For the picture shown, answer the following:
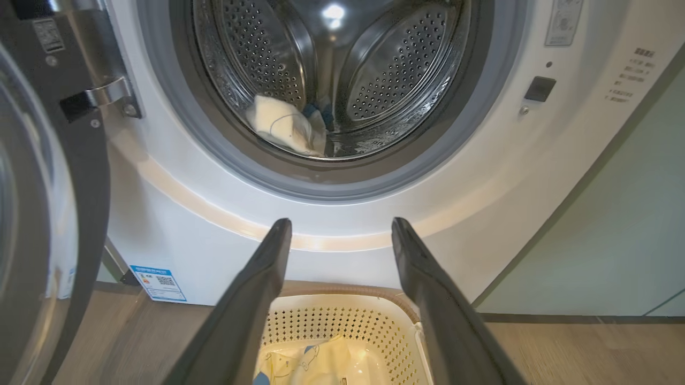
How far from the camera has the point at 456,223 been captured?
333 mm

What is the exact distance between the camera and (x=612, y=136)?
0.250m

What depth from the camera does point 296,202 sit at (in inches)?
13.44

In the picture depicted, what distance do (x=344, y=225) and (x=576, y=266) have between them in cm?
36.9

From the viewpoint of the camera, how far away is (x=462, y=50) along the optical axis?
296 mm

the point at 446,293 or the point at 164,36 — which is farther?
the point at 164,36

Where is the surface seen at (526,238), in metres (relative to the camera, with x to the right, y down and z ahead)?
(0.252, 0.072, 0.352)

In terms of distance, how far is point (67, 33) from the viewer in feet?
0.614

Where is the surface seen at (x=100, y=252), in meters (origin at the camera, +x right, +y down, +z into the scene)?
(-0.242, 0.067, 0.256)

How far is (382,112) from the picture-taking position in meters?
0.628

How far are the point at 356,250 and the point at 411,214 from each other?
9.3 centimetres

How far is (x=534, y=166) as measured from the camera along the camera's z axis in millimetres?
280

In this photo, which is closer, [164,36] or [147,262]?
[164,36]

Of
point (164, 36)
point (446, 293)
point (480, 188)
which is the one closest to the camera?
point (446, 293)

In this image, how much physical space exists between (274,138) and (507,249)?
36.0 centimetres

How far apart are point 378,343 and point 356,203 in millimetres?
292

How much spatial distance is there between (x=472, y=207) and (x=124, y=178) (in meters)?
0.417

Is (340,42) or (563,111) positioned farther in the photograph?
(340,42)

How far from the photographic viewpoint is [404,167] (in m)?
0.310

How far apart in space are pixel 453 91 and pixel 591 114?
0.432 ft

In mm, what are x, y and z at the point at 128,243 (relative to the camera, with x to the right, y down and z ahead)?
(-311, 84, 375)

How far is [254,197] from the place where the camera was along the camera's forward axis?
0.338 m

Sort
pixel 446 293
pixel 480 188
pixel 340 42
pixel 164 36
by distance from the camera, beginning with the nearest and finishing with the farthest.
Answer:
1. pixel 446 293
2. pixel 164 36
3. pixel 480 188
4. pixel 340 42
